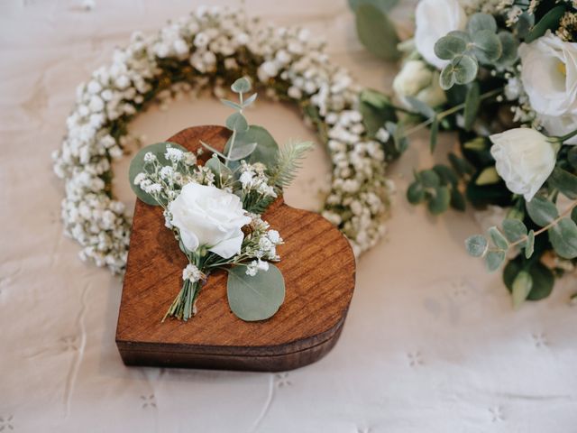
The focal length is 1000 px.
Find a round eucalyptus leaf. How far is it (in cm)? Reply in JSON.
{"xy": [140, 167], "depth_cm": 65.8}
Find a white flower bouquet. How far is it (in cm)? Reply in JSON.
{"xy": [224, 210], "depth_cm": 60.4}
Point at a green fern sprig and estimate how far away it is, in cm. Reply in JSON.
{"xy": [288, 163], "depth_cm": 64.7}
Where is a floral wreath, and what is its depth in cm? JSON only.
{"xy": [196, 72], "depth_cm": 76.2}
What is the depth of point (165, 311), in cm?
62.3
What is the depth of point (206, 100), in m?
0.77
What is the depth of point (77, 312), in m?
0.69
